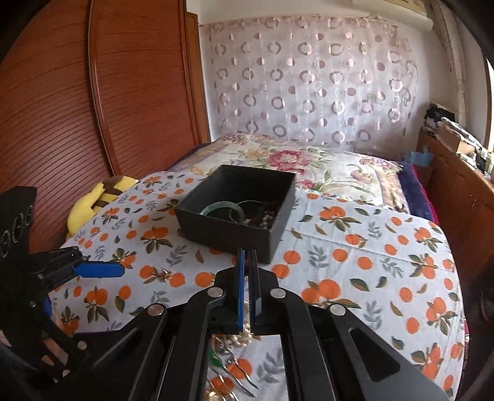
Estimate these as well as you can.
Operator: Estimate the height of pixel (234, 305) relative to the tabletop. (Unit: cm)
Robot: 10.6
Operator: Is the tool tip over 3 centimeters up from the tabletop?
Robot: yep
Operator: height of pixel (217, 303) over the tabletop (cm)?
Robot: 10.9
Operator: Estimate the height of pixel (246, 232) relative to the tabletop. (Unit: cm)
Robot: 4.9
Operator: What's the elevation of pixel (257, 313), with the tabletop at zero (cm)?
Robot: 10.5
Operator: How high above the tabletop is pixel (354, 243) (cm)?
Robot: 0.0
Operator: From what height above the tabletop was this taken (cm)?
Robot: 18.5
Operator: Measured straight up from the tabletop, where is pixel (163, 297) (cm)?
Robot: 0.0
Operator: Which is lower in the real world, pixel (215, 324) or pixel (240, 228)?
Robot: pixel (240, 228)
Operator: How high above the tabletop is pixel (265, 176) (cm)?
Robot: 4.7
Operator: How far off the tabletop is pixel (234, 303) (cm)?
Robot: 10.6
